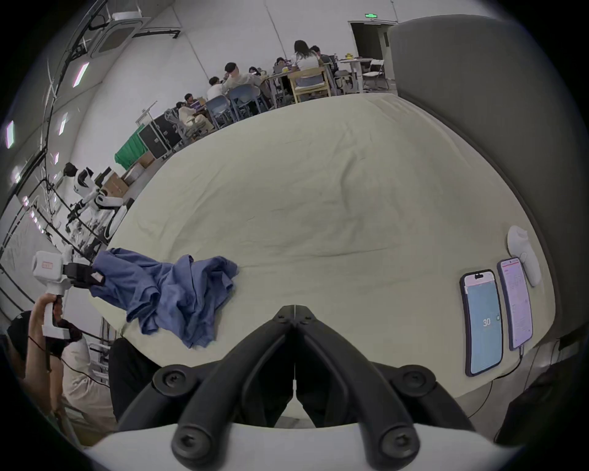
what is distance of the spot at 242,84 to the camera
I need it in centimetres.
205 cm

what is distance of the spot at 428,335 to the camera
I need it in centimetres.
17 cm

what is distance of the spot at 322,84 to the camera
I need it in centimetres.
193 cm

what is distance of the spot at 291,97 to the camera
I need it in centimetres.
337 cm

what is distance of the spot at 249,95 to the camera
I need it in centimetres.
229 cm

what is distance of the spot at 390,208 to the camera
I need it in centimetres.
31 cm

